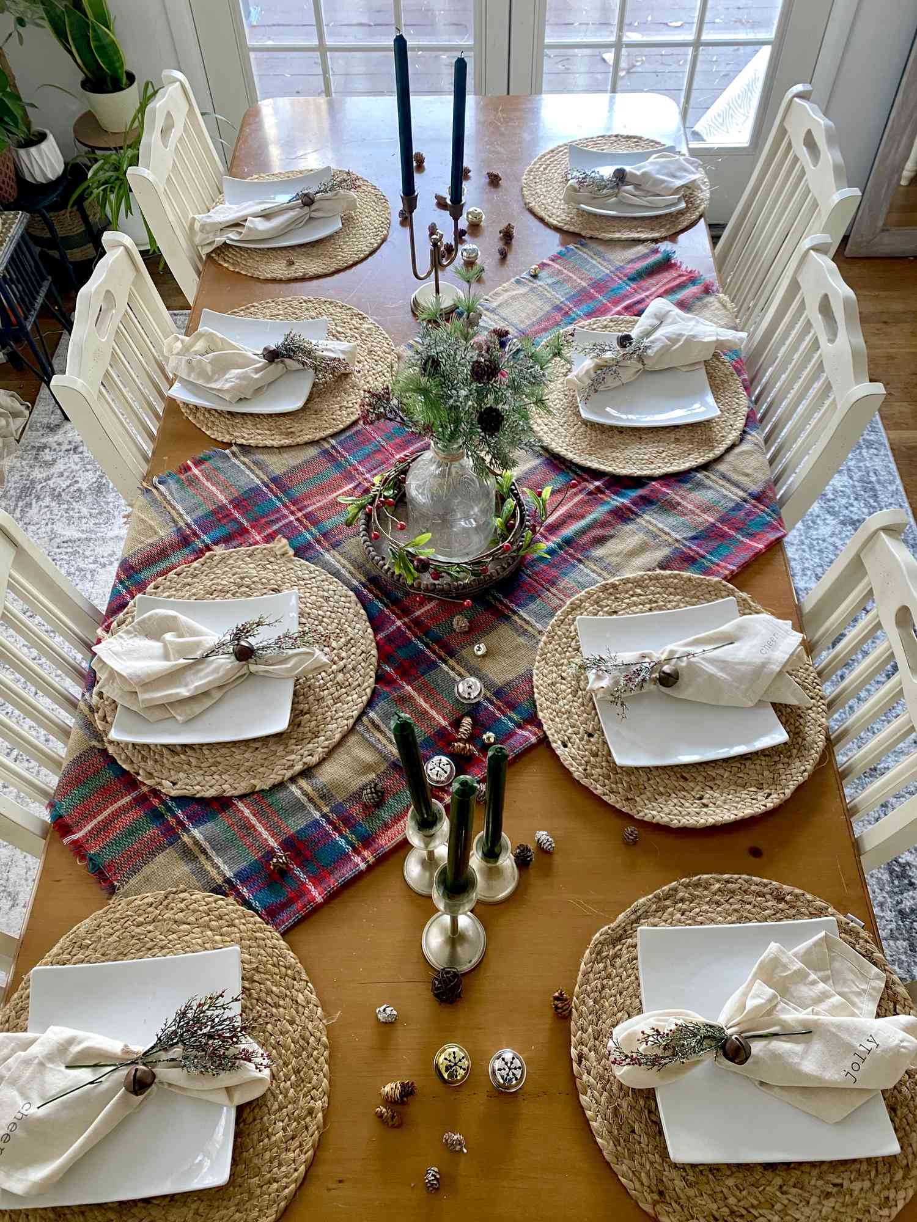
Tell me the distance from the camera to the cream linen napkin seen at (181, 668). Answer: about 1.60 m
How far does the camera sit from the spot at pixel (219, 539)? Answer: about 1.81 m
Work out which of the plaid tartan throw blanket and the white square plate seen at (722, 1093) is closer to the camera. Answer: the white square plate
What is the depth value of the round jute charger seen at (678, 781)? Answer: about 1.55 m
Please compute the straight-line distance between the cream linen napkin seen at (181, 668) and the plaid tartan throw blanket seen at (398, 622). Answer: about 0.31 m
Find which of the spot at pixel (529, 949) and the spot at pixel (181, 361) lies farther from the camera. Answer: the spot at pixel (181, 361)
